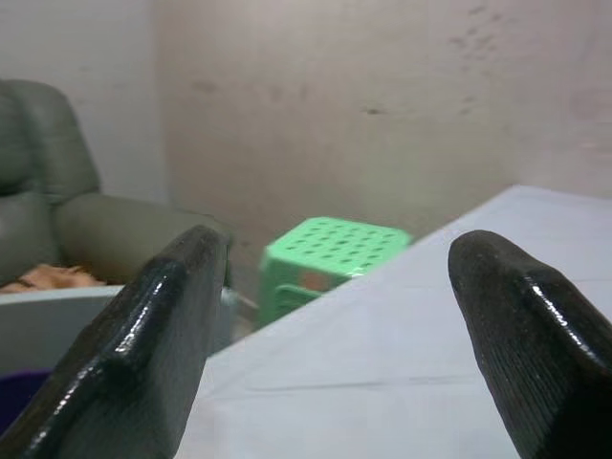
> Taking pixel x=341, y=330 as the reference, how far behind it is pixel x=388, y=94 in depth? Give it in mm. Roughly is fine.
602
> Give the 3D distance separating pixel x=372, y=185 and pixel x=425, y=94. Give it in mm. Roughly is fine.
241
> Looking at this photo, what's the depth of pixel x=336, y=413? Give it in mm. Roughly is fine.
206
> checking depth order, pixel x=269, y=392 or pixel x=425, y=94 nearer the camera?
pixel x=269, y=392
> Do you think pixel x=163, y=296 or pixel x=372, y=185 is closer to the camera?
pixel x=163, y=296
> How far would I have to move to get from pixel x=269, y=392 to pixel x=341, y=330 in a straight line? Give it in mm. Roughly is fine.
79
